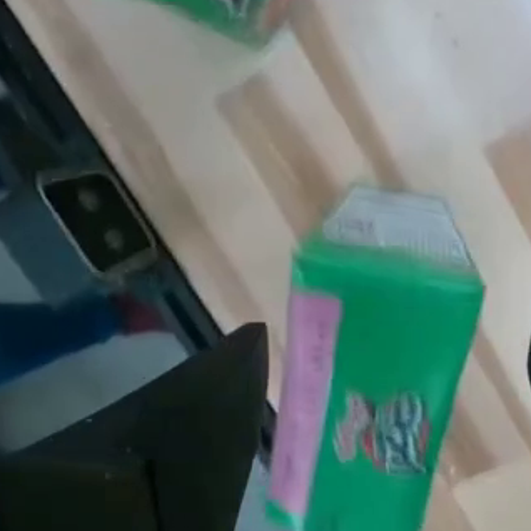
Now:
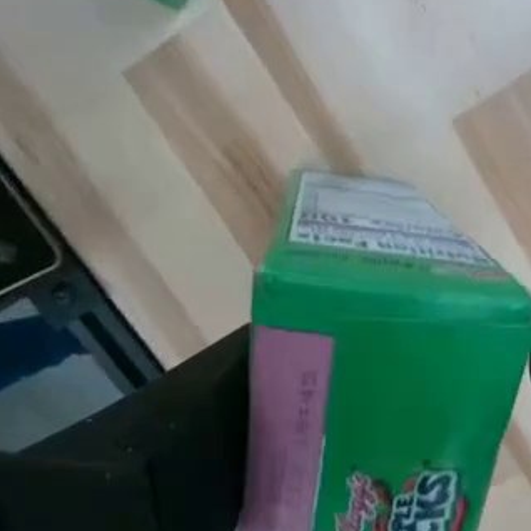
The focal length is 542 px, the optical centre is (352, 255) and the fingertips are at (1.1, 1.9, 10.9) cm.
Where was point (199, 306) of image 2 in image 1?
[260, 288]
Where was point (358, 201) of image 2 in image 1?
[388, 210]
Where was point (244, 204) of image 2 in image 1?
[305, 210]
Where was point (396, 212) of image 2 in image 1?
[414, 221]
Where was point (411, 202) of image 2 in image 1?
[430, 214]
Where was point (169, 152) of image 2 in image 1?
[247, 166]
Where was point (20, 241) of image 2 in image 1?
[126, 232]
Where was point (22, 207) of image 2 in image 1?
[128, 206]
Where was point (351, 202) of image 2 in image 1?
[382, 211]
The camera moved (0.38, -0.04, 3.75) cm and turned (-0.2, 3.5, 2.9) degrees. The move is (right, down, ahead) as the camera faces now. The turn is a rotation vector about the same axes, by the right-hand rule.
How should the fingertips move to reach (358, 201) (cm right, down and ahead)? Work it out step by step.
Same point in image 1: (388, 210)
Lens distortion: too large to triangulate
Depth: about 13.9 cm
Right of the camera = (x - centre x) * depth / focal length = (358 - 352) * 13.9 / 542 = 0.2 cm
Down from the camera = (y - centre y) * depth / focal length = (201 - 255) * 13.9 / 542 = -1.4 cm
From the fingertips = (right, down, depth) - fingertips = (0.2, -1.4, 13.9) - (1.1, 1.9, 10.9) = (-0.9, -3.3, 3.0) cm
If I closed now, would that point be between the fingertips? no
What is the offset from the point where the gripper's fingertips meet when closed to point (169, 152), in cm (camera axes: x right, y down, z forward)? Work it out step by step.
Same point in image 1: (247, 166)
Lens distortion: small
Without the rotation = (247, 166) rotated by (0.2, -3.5, -2.9) degrees = (208, 169)
Disparity in x = 208 - 169 = 39 px
Pixels from centre = 208 - 352 = -144 px
Depth = (focal length * move right - pixels from centre * move ahead) / disparity = (542 * 0.38 - (-144) * 3.75) / 39 = (205.96 - (-540)) / 39 = 745.96 / 39 = 19.1 cm
Right of the camera = (x - centre x) * depth / focal length = (169 - 352) * 19.1 / 542 = -6.4 cm
Down from the camera = (y - centre y) * depth / focal length = (152 - 255) * 19.1 / 542 = -3.6 cm
From the fingertips = (right, down, depth) - fingertips = (-6.4, -3.6, 19.1) - (1.1, 1.9, 10.9) = (-7.5, -5.5, 8.2) cm
If I closed now, would that point be between the fingertips? no
